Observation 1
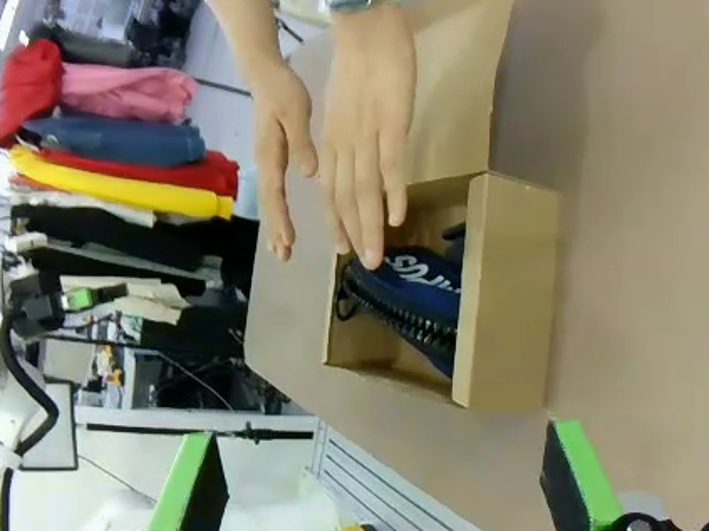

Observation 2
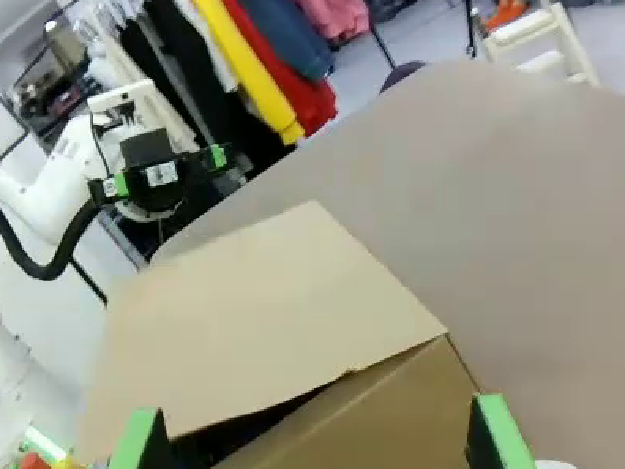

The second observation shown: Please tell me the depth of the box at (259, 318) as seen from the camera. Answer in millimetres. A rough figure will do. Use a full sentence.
Relative to the camera, the box at (259, 318) sits at a depth of 342 mm.
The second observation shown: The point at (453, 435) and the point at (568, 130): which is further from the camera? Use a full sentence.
Between the point at (453, 435) and the point at (568, 130), the one lying at greater depth is the point at (568, 130).
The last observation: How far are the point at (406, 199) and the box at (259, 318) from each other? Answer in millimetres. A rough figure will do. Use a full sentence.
A string stretched from the point at (406, 199) to the box at (259, 318) would measure 276 mm.
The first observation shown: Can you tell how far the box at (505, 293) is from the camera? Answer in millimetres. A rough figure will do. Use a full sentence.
The image puts the box at (505, 293) at a depth of 458 mm.
